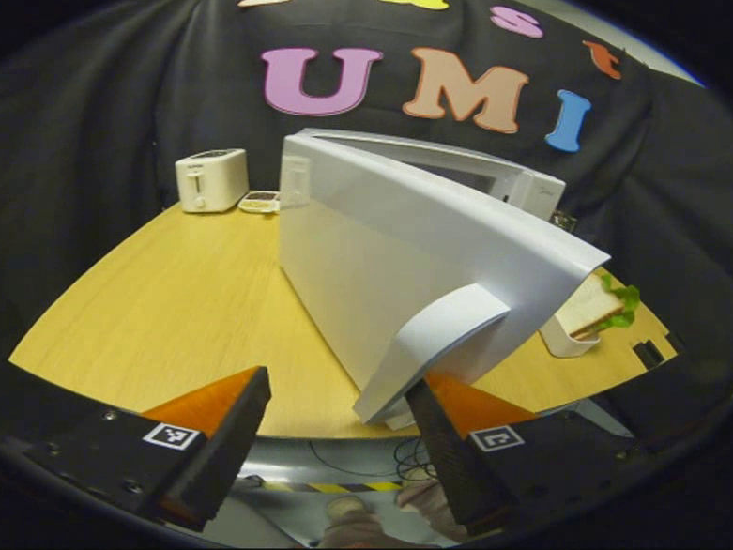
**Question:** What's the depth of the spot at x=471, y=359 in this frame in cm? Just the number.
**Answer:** 13.6

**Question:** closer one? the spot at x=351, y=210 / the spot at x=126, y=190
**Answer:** spot at x=351, y=210

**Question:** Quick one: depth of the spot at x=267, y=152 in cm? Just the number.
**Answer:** 73.6

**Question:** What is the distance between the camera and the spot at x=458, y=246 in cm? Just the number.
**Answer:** 13.1

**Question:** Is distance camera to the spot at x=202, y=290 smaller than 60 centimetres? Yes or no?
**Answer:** yes

